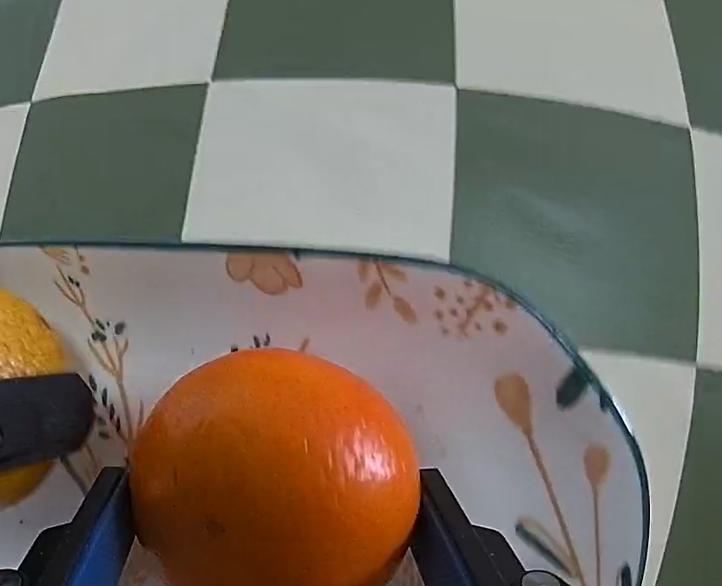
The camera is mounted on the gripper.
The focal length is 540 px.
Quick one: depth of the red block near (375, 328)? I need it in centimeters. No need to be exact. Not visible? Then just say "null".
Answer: null
How far is it from the spot at pixel (547, 139) over to the spot at pixel (3, 417)? I need it in centimeters. No need to be exact.
Answer: approximately 16 centimetres
Find an orange. Give the pixel, then the depth in centimeters. Not visible? Then just say "null".
Answer: (272, 489), 9 centimetres
